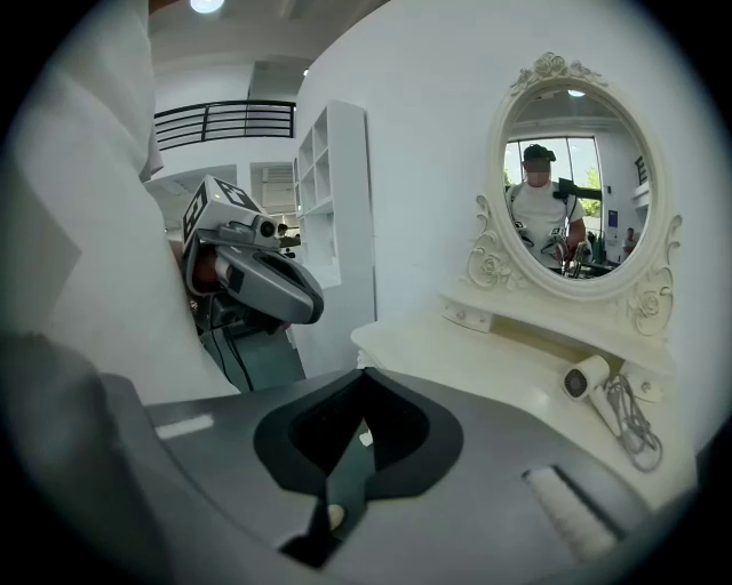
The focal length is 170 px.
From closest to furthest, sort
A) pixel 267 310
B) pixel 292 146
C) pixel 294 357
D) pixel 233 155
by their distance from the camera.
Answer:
pixel 267 310 → pixel 294 357 → pixel 233 155 → pixel 292 146

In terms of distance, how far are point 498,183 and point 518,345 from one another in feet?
1.65

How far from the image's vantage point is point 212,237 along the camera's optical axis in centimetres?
12.4

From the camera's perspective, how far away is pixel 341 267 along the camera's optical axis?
107.3cm

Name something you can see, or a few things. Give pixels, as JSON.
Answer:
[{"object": "hair dryer", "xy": [587, 378]}]

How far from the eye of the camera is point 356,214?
3.395 ft

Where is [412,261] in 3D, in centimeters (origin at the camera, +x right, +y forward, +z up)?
(24.3, 88.7, 14.9)

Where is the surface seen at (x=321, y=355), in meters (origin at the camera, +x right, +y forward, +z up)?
(-0.310, 1.145, -0.469)

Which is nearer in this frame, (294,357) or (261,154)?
(294,357)

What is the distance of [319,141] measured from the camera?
3.332 feet

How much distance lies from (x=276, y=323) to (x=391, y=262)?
0.92m

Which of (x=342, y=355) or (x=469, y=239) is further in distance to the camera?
(x=342, y=355)

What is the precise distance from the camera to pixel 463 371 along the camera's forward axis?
343mm

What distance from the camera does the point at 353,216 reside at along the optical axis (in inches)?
40.63

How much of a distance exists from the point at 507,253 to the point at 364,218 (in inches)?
33.15

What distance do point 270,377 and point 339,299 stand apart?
1.13 metres

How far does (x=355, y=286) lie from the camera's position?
115.7 centimetres

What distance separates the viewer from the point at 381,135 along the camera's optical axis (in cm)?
83.0
